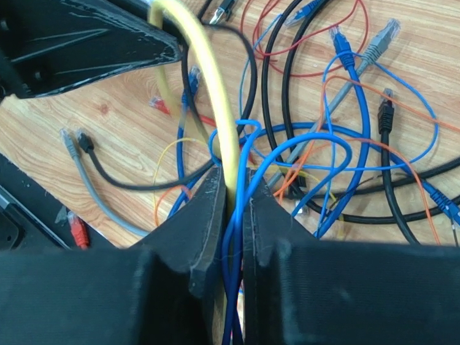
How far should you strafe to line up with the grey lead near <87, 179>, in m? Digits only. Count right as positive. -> -0.160
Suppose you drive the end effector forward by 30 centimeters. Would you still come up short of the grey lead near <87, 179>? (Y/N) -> N
